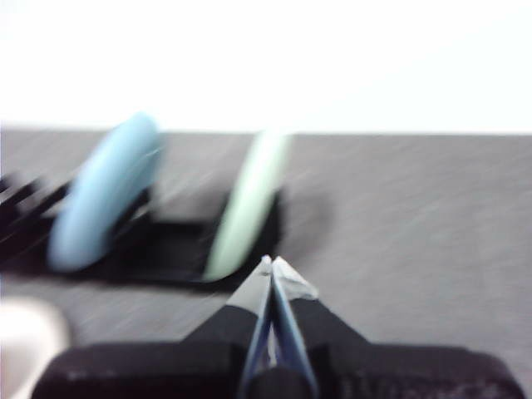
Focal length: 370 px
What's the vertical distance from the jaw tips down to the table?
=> About 22.1 cm
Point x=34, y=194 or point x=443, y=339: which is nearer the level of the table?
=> Point x=443, y=339
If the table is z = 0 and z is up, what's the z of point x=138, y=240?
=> About 1.8 cm
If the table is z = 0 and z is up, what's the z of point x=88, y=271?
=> About 2.2 cm
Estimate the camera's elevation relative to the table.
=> About 31.5 cm
